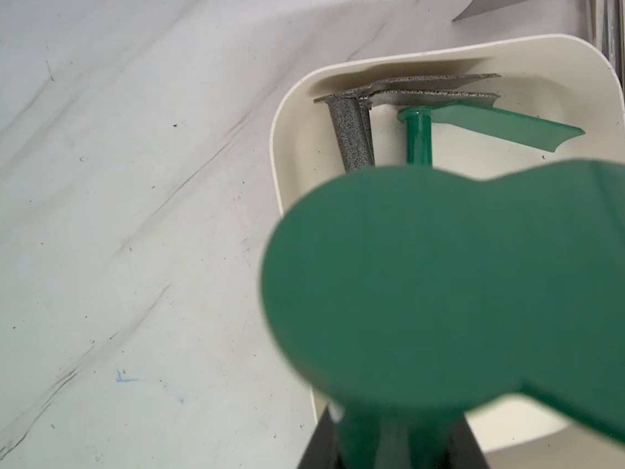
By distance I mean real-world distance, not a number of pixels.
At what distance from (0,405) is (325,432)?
395mm

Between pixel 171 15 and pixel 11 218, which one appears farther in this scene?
pixel 11 218

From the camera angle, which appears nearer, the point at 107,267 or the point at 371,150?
the point at 371,150

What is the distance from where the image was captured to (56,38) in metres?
0.329

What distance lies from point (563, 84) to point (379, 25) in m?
0.162

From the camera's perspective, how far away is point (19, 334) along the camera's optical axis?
0.361 metres

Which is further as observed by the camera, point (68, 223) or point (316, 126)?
point (68, 223)

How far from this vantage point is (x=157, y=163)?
33.4 cm

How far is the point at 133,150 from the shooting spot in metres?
0.334

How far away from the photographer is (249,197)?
330 millimetres

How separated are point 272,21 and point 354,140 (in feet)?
0.440

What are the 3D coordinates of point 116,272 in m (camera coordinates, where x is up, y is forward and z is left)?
(-0.028, 0.348, 0.159)

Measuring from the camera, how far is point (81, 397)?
364 mm

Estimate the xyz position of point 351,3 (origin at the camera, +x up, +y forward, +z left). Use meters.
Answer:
(0.185, 0.302, -0.035)

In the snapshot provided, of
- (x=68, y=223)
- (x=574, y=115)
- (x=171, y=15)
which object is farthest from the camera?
(x=68, y=223)

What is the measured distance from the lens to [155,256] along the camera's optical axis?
1.127ft

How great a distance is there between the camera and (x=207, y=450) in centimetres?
36.0

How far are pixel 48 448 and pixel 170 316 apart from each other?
0.144 meters

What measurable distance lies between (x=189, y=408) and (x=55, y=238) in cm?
17.4

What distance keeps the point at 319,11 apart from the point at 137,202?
0.215m

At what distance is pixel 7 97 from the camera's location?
339 millimetres

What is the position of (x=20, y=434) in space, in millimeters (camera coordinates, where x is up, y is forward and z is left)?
(-153, 372, 236)

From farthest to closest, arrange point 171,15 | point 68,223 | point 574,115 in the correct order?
1. point 68,223
2. point 171,15
3. point 574,115
